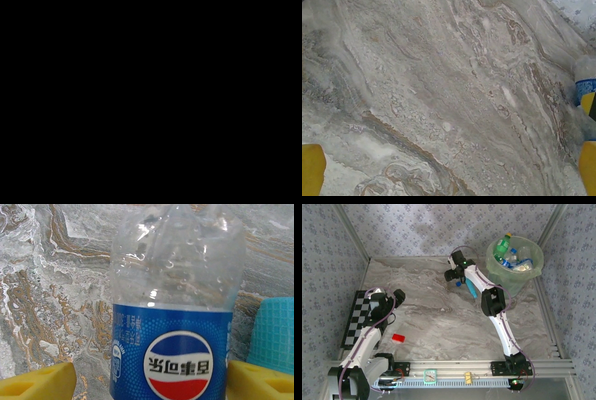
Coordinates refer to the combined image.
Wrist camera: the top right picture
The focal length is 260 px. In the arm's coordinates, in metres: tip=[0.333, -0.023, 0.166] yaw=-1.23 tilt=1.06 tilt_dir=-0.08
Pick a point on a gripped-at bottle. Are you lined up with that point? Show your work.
Gripped-at bottle: pixel (593, 76)
Spot straight below the gripper: (341, 174)
Error right in the image ≈ 0.348 m
Error up in the image ≈ 0.152 m
Image right, in the arm's axes = (cos(yaw), sin(yaw)) = (cos(-1.23), sin(-1.23)) = (0.334, -0.942)
Image up, in the arm's axes = (-sin(yaw), cos(yaw)) = (0.942, 0.334)
Move = error right · image right + error up · image up = 0.348 · (0.334, -0.942) + 0.152 · (0.942, 0.334) = (0.259, -0.277) m
Target = tip + move = (0.333, -0.023) + (0.259, -0.277) = (0.592, -0.300) m
Length of the move = √(0.259² + (-0.277)²) = 0.379 m
Lined up (within 0.02 m)? 0.379 ≥ 0.02, so no
